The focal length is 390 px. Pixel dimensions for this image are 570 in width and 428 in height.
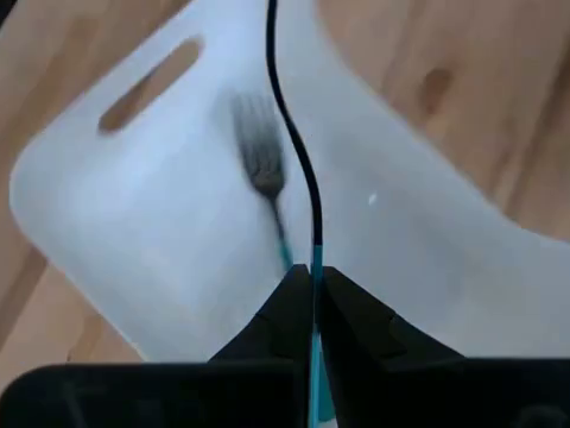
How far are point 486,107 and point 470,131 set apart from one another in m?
0.02

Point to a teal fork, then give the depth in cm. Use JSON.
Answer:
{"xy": [265, 189], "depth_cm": 22.0}

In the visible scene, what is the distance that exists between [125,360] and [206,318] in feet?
0.16

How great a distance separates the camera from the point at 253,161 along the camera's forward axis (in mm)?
222

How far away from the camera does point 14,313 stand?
205mm

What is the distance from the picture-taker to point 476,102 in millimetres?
237

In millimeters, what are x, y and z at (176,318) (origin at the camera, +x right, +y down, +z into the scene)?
(-59, 56, 208)

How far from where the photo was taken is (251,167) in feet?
0.73

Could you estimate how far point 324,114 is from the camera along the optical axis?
23.0cm

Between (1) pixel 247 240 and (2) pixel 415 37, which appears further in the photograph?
(2) pixel 415 37

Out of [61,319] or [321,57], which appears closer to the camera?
[61,319]

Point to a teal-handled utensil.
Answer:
[317,360]

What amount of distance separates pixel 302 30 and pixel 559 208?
190mm

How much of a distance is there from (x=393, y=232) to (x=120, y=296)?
157mm

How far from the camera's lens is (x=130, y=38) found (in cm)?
23.2

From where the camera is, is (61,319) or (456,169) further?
(456,169)

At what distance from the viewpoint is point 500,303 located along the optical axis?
0.22m

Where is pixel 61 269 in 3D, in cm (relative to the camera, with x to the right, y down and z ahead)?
(-12.3, 3.0, 21.0)

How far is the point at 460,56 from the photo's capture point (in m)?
0.24
